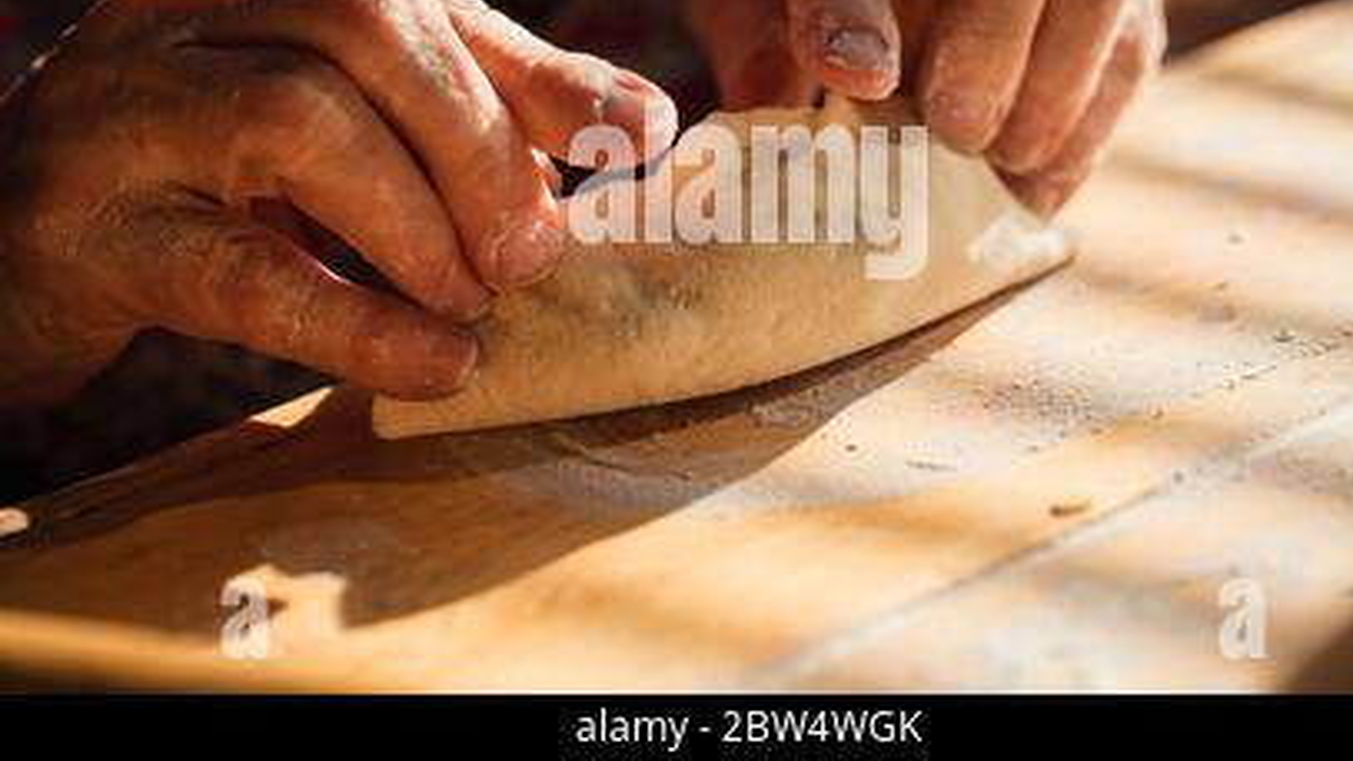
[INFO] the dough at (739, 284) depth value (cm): 61
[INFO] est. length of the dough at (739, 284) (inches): 5
